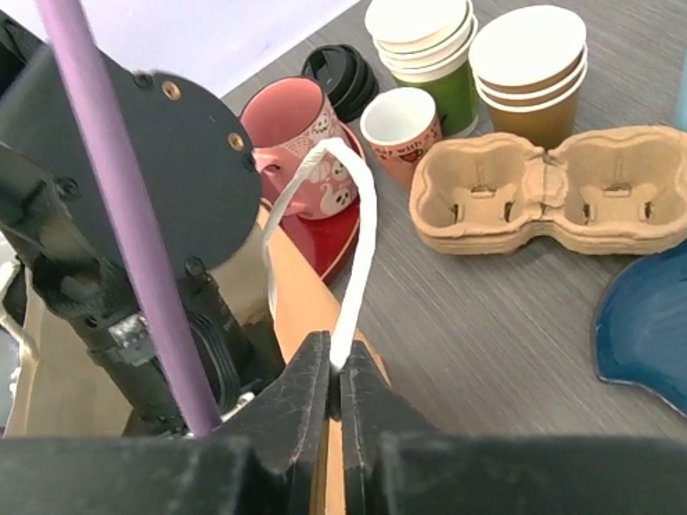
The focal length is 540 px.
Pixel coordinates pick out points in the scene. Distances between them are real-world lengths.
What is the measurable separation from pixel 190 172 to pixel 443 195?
364 mm

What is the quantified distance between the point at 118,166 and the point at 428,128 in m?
0.394

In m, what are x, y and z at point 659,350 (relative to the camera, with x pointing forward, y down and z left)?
(0.375, 0.066, -0.223)

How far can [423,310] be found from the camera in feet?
1.568

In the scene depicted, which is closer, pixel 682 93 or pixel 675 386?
pixel 675 386

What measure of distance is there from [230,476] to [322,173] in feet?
1.582

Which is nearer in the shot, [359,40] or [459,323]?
[459,323]

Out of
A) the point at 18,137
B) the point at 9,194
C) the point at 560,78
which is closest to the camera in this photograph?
the point at 18,137

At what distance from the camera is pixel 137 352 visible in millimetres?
202

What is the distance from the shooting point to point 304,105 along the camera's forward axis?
0.489 m

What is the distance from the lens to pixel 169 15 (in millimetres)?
720

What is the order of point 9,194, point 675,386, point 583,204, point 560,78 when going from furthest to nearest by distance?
1. point 583,204
2. point 560,78
3. point 675,386
4. point 9,194

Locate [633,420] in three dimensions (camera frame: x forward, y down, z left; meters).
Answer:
(0.374, 0.115, -0.205)

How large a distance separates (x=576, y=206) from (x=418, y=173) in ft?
0.433

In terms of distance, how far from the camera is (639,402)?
14.91 inches

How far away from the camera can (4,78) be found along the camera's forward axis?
0.187 m

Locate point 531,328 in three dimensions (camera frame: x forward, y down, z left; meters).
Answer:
(0.435, 0.058, -0.152)

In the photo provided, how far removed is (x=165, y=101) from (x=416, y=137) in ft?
1.137

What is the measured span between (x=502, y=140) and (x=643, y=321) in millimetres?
183

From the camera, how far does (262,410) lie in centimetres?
9.0

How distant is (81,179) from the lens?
133 mm

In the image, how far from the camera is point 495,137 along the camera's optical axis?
464 mm

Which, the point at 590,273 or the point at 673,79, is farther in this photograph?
the point at 673,79
